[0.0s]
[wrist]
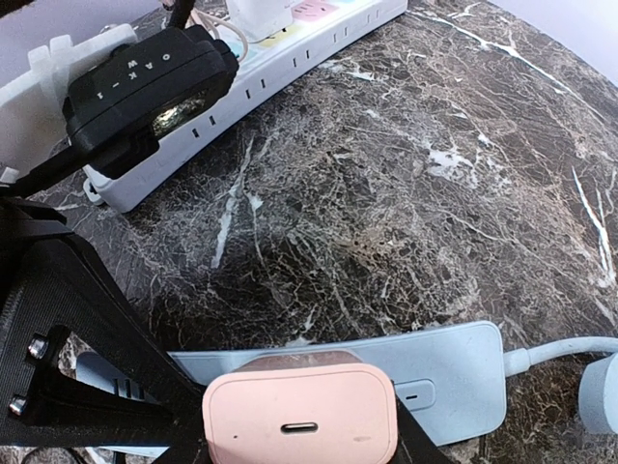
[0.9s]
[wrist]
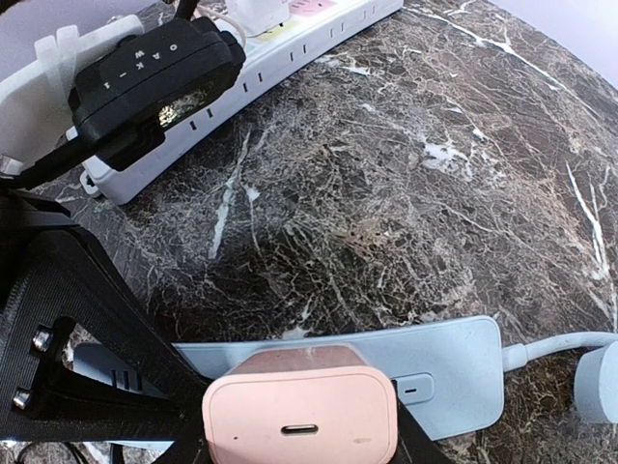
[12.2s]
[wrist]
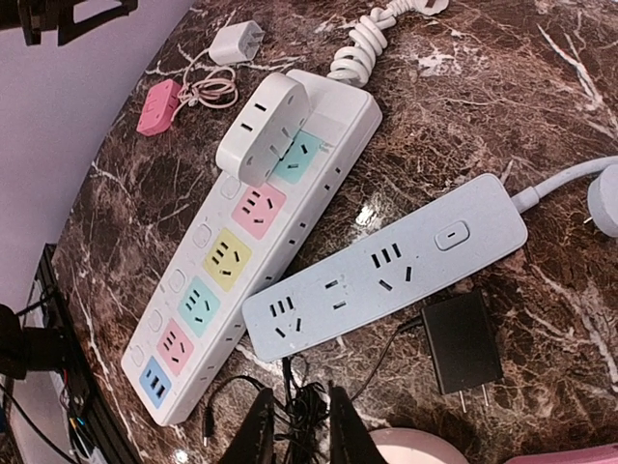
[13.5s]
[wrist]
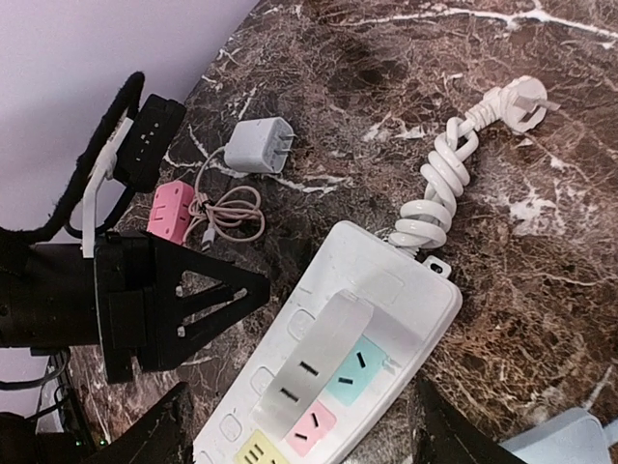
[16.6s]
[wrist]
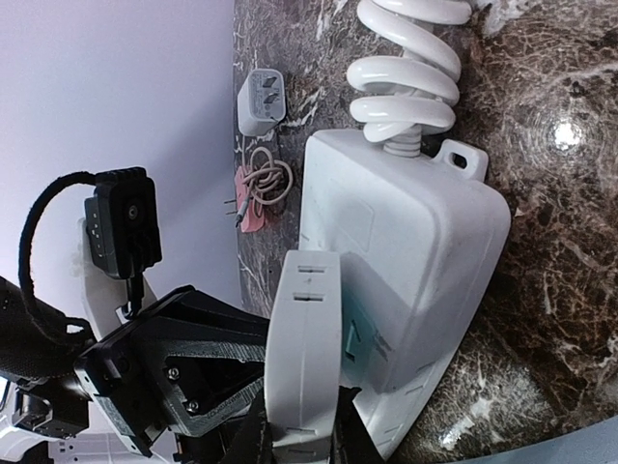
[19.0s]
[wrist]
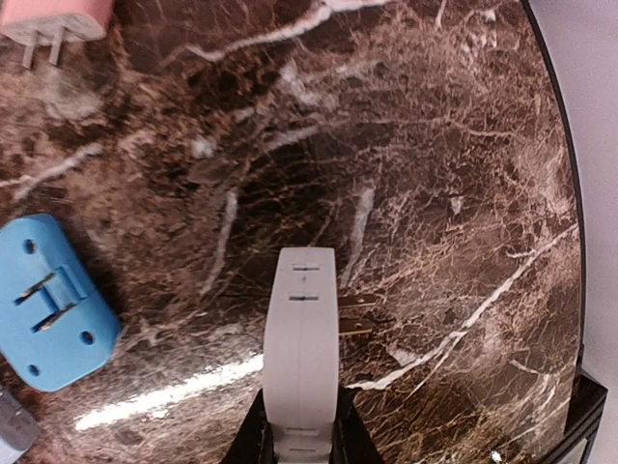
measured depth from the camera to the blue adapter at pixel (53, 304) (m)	0.097
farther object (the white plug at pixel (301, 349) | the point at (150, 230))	point at (150, 230)
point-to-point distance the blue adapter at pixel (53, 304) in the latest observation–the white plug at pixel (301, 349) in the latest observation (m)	0.096
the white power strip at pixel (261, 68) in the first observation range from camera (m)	0.189
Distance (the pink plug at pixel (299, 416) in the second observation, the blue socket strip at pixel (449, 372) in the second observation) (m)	0.066
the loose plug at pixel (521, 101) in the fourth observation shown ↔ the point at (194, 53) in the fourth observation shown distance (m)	0.419
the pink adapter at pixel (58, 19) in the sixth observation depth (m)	0.075
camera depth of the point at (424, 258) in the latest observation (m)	0.141
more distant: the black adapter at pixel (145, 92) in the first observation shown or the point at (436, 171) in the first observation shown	point at (436, 171) in the first observation shown
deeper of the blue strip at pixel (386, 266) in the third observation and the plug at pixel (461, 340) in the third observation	blue strip
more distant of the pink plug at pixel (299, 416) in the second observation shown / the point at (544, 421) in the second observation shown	point at (544, 421) in the second observation shown
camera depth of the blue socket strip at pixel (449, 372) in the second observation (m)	0.101
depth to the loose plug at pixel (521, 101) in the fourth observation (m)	0.143
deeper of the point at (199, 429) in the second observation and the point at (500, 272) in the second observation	point at (500, 272) in the second observation
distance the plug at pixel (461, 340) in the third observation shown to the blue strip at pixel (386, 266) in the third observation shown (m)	0.056
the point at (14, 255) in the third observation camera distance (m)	0.442
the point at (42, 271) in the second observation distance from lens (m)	0.062
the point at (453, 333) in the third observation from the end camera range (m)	0.157
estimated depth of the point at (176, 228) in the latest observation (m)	0.117
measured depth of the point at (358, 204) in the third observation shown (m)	0.216
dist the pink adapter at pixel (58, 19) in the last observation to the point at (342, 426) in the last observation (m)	0.151
